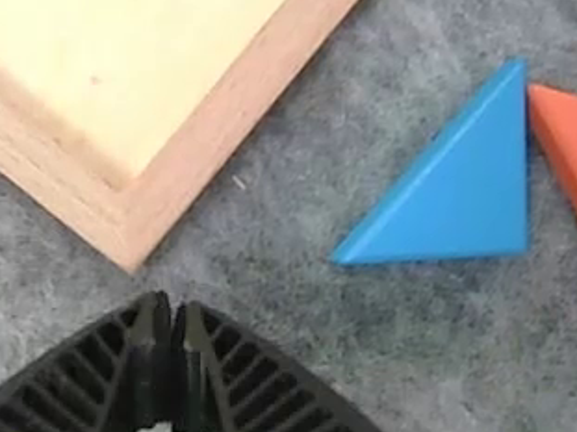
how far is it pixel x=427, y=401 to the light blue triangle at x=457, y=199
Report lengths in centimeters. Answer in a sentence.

Pixel x=427, y=401 and the light blue triangle at x=457, y=199 sit about 3.7 centimetres from each other.

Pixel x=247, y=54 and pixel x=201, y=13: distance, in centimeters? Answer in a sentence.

A string stretched from pixel x=247, y=54 to pixel x=201, y=13 would measure 1.3 centimetres.

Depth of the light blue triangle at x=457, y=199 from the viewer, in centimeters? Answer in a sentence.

The light blue triangle at x=457, y=199 has a depth from the camera of 15.2 centimetres.

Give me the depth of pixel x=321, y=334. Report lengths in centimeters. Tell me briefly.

Judging by eye, pixel x=321, y=334 is 15.5 centimetres from the camera.

